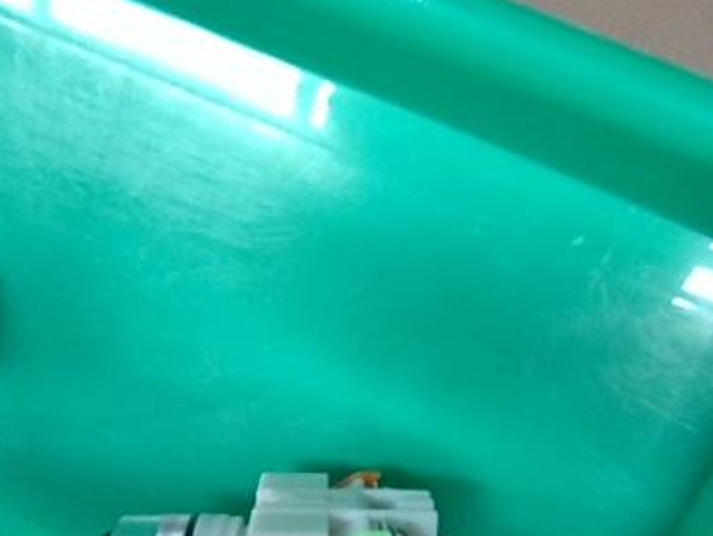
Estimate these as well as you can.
- distance from the spot at pixel [510, 290] to the green tray near [282, 243]: 4.9 cm
- distance from camera to the spot at pixel [12, 523]: 17.1 cm
- the green tray near [282, 243] distance to camera: 15.5 cm
- camera depth of the spot at pixel [599, 275]: 15.0 cm
- the spot at pixel [586, 123] depth value: 13.3 cm
- depth to the spot at pixel [510, 290]: 15.2 cm
